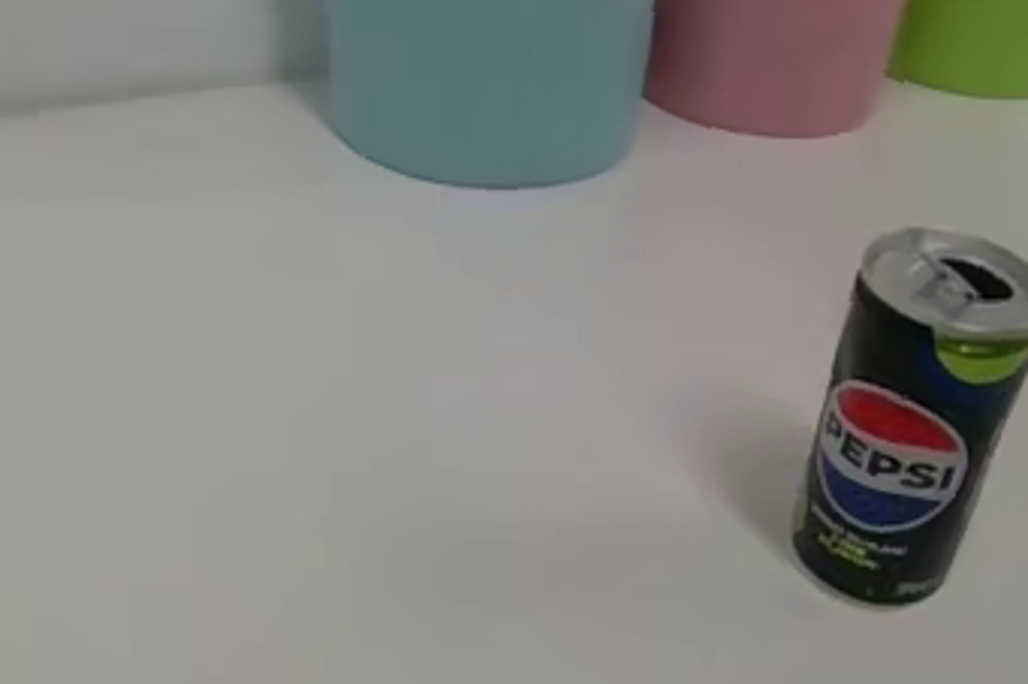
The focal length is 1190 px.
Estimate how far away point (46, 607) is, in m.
0.32
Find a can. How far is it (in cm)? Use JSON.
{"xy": [933, 354], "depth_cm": 30.6}
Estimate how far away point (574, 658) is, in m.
0.33
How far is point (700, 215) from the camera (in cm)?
54.6
